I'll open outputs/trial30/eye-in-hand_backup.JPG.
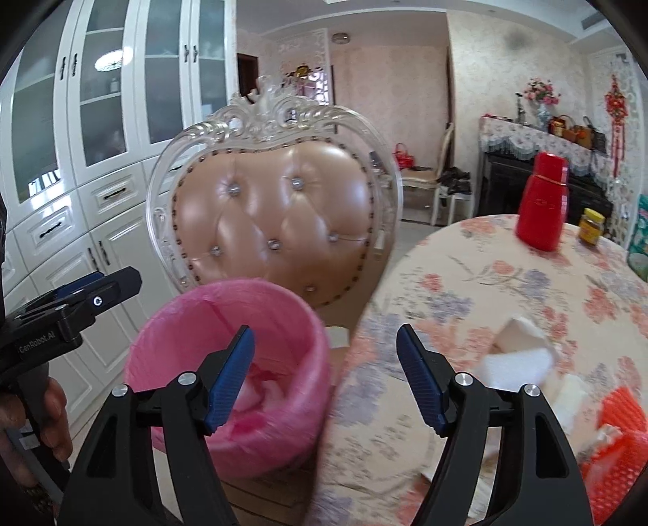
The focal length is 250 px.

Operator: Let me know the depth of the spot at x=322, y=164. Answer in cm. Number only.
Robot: 45.9
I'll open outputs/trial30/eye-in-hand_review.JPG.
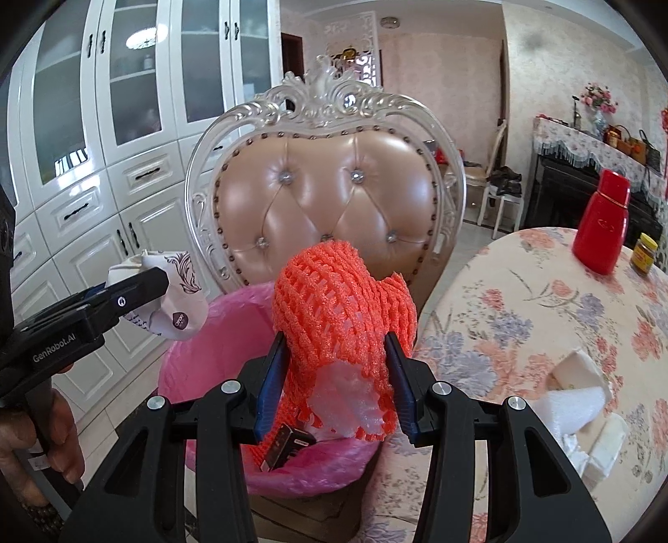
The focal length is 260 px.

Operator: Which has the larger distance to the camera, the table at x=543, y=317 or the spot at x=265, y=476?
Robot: table at x=543, y=317
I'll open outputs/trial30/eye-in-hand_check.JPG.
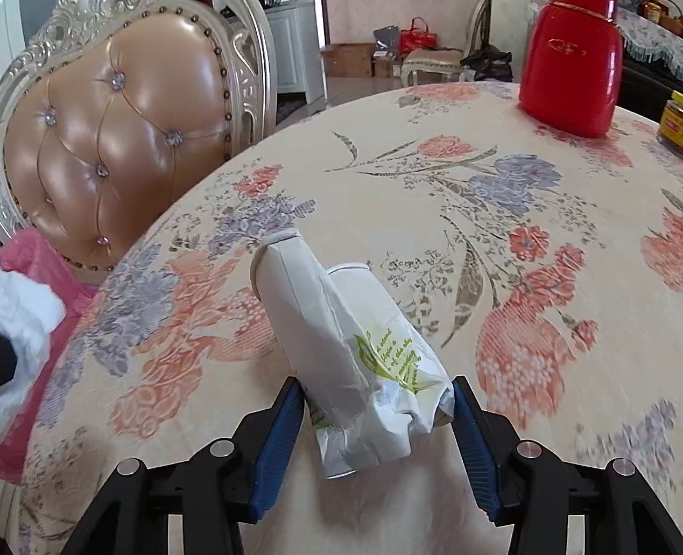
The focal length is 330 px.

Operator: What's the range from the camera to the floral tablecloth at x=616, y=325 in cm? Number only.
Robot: 14.0
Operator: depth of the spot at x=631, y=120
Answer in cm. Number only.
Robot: 39.2
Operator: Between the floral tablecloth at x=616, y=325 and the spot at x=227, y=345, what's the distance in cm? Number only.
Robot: 21.7
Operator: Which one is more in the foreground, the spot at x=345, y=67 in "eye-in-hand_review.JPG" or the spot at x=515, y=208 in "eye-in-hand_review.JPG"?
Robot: spot at x=515, y=208 in "eye-in-hand_review.JPG"
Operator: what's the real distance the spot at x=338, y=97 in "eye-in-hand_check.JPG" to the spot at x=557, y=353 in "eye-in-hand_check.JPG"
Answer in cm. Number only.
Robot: 327.8
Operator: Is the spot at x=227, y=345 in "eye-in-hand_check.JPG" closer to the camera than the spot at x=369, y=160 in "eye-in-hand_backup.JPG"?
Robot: yes
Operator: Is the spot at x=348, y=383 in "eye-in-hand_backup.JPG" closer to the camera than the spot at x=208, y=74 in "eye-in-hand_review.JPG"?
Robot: yes
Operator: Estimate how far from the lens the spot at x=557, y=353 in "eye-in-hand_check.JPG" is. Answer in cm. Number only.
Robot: 13.7
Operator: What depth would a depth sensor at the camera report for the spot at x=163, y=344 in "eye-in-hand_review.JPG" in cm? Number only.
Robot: 116.6
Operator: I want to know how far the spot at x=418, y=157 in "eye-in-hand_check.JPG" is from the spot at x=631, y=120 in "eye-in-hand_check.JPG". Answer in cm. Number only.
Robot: 52.5
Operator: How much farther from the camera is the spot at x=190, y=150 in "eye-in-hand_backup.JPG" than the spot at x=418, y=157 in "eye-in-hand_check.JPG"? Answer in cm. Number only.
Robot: 16.8
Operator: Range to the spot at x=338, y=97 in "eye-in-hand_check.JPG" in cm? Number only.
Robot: 288.1
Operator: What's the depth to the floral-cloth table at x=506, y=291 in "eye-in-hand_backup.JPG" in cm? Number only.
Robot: 33.2
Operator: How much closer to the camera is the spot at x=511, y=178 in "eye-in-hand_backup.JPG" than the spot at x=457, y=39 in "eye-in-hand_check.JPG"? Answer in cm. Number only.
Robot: 110.0
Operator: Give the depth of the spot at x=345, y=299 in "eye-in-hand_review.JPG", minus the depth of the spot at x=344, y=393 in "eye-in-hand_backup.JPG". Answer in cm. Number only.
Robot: -12.5
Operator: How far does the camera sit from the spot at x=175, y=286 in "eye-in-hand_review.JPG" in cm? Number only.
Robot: 15.0
